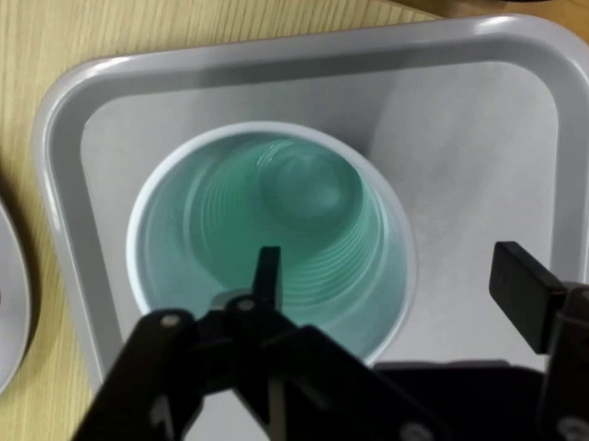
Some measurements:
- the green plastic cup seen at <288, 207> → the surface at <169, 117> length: 84 millimetres
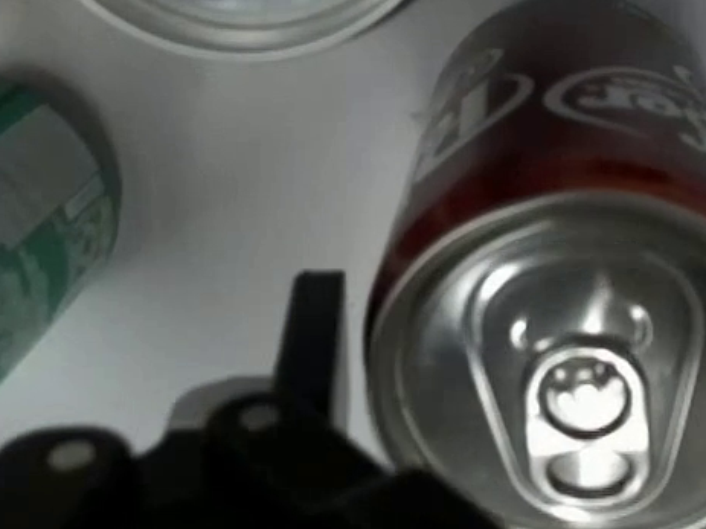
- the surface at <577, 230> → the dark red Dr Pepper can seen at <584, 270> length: 5 millimetres
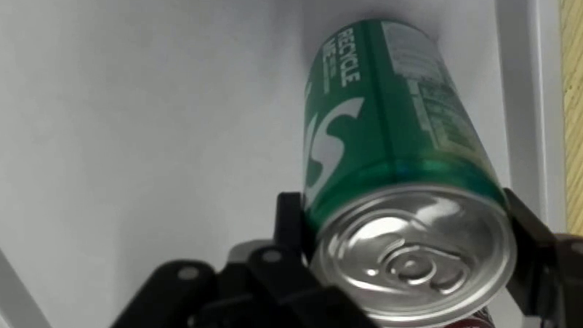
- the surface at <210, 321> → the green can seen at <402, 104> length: 85 millimetres
